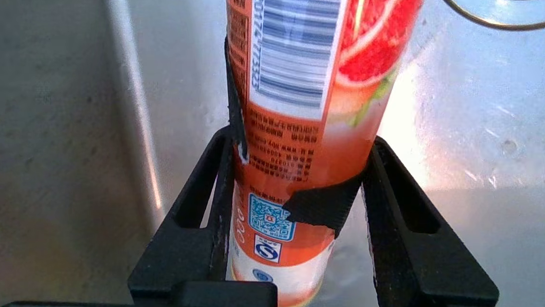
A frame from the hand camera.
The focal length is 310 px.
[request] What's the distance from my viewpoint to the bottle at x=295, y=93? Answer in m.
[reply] 0.072 m
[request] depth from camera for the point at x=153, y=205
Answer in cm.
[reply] 22.7 cm
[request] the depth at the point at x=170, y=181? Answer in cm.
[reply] 22.3 cm
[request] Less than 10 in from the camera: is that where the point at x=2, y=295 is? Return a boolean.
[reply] true
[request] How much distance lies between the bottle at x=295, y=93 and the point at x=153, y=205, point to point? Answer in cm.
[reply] 18.8 cm
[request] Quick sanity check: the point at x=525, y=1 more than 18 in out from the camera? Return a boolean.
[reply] false
